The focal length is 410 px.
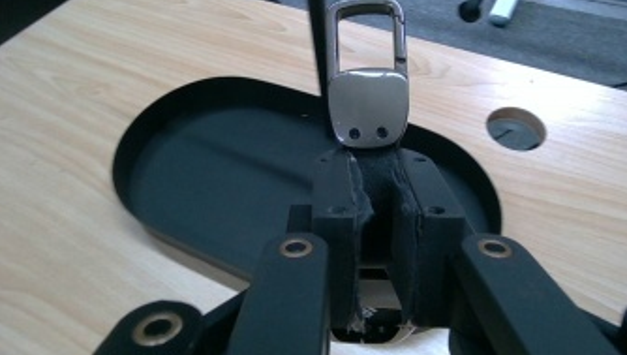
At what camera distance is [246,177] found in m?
0.337

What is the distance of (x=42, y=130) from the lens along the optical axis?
0.392 meters

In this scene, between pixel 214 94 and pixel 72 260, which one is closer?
pixel 72 260

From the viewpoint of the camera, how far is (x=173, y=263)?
302 millimetres

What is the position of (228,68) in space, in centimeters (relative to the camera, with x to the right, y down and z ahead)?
(-8.7, -11.2, 41.9)

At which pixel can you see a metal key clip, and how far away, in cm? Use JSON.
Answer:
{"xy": [367, 76], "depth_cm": 11.2}

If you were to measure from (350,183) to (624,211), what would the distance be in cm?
29.7

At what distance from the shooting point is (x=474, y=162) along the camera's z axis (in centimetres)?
29.0

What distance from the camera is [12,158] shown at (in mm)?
375

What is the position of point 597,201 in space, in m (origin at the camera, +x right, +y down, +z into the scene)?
(0.214, 0.018, 0.295)

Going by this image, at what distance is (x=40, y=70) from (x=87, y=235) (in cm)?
23.1

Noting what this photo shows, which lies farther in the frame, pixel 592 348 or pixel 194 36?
pixel 194 36

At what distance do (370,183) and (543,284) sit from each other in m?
0.049

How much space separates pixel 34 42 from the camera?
1.553 ft

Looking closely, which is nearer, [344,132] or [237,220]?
[344,132]

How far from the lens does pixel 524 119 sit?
0.355 metres

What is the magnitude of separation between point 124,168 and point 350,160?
278mm

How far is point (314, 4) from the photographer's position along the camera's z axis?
9.38 inches
